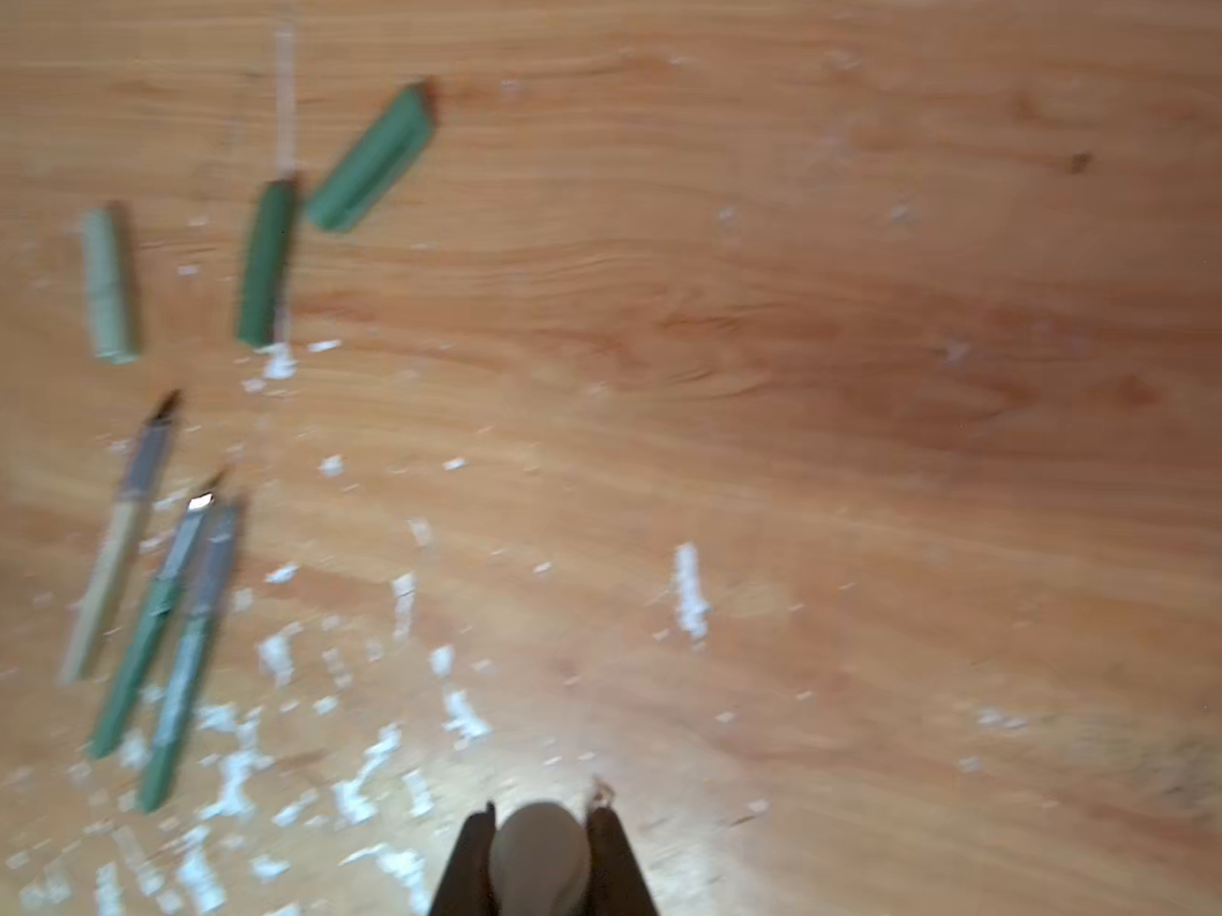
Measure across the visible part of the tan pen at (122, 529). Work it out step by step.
Physical size ~ 12.3 cm
Endpoints: (70, 681), (170, 394)
Size in the image = sqrt((170 - 70)**2 + (681 - 394)**2) = 304 px
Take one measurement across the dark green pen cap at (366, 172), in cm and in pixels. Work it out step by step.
Physical size ~ 5.7 cm
Endpoints: (320, 227), (427, 102)
Size in the image = sqrt((427 - 320)**2 + (227 - 102)**2) = 165 px
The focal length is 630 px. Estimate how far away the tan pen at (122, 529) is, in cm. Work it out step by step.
Distance = focal length * physical size / size in the image = 630 * 12.3 / 304 = 25.5 cm
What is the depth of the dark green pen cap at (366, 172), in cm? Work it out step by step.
Distance = focal length * physical size / size in the image = 630 * 5.7 / 165 = 21.8 cm
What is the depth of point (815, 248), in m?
0.199
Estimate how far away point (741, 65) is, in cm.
20.5
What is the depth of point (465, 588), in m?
0.228
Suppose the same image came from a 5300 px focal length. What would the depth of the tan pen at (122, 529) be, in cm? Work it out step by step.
Distance = focal length * physical size / size in the image = 5300 * 12.3 / 304 = 214.4 cm
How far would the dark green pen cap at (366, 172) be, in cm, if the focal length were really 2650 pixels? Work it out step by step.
Distance = focal length * physical size / size in the image = 2650 * 5.7 / 165 = 91.5 cm
